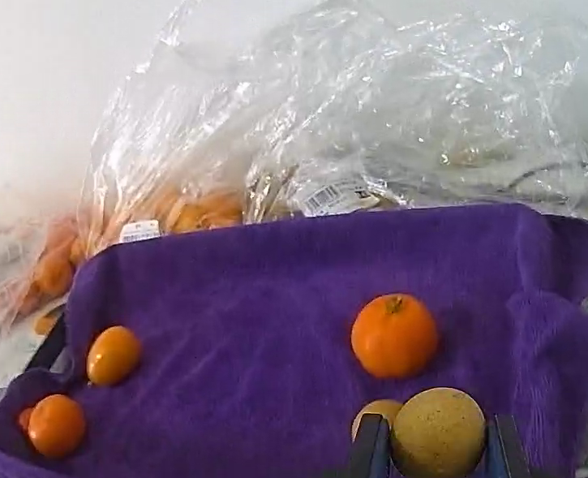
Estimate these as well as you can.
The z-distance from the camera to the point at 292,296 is 32.1cm.
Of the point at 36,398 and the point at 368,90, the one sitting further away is the point at 368,90.
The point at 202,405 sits 26.8cm from the camera.
